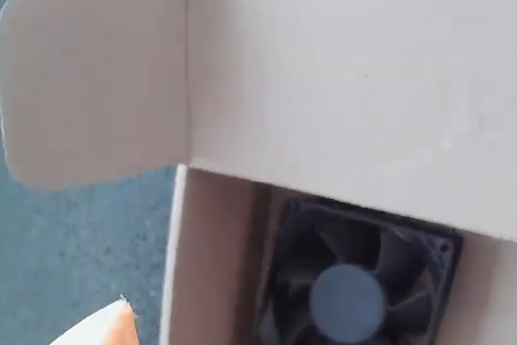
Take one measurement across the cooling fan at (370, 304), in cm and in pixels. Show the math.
Actual size ≈ 9.6 cm
Endpoints: (269, 278), (439, 322)
Size in the image = √((439 - 269)² + (322 - 278)²) = 176 px
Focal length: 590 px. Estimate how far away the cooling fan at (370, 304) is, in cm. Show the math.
Distance = focal length × actual size / size in the image = 590 × 9.6 / 176 = 32.2 cm
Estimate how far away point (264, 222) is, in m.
0.34
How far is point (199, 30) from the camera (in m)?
0.23
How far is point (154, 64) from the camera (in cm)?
21.6
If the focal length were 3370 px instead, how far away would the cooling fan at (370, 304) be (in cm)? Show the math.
Distance = focal length × actual size / size in the image = 3370 × 9.6 / 176 = 183.8 cm
